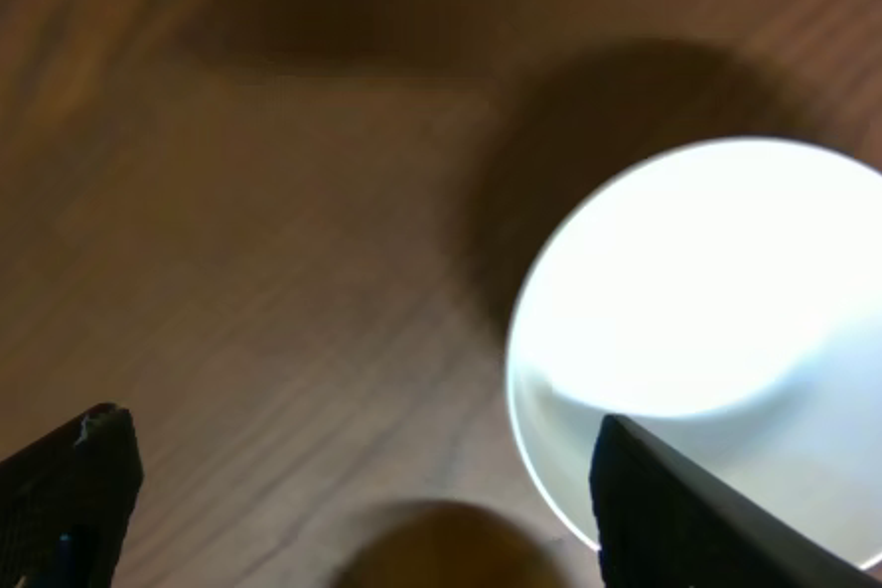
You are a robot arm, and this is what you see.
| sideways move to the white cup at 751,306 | Right 0.127 m |
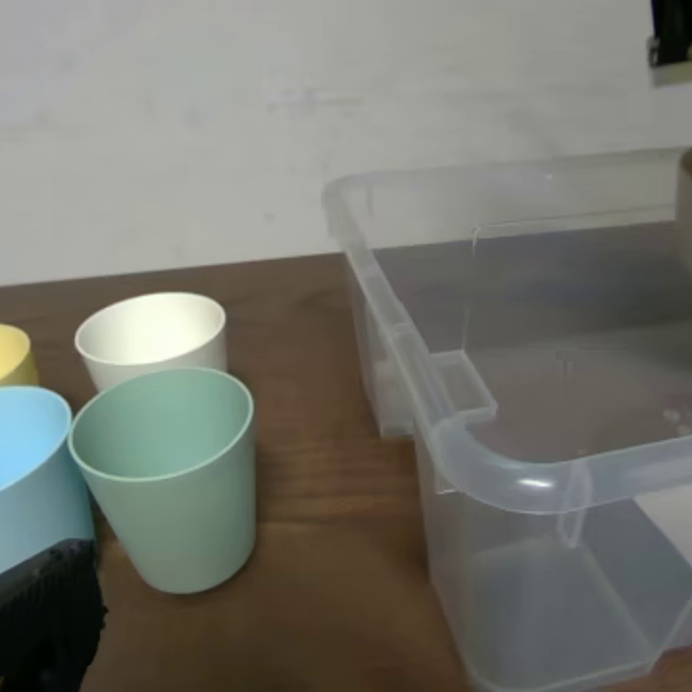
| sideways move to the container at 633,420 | Right 0.152 m |
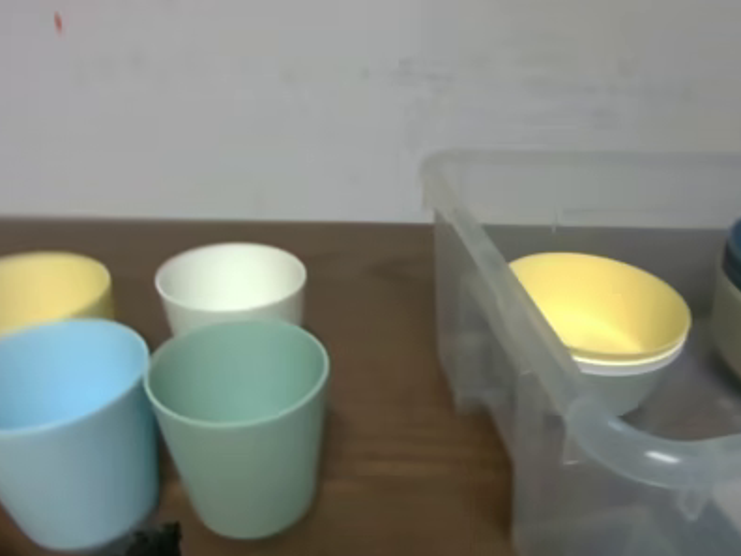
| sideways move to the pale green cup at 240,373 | Left 0.111 m |
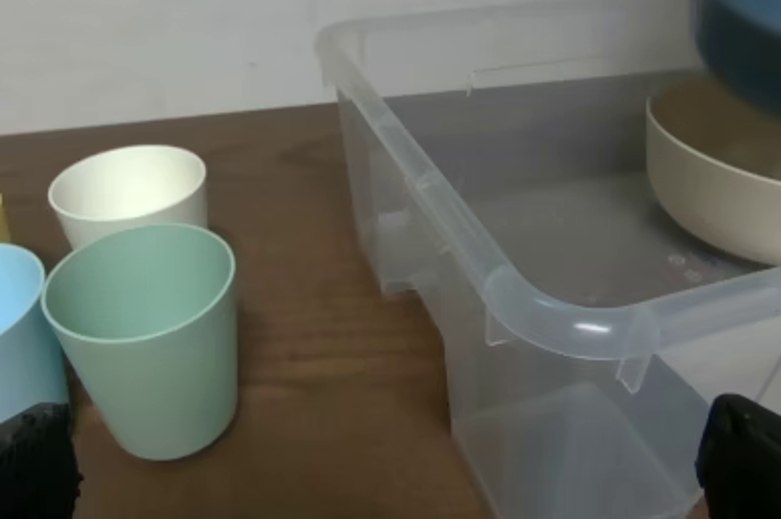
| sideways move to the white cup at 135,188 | Left 0.133 m |
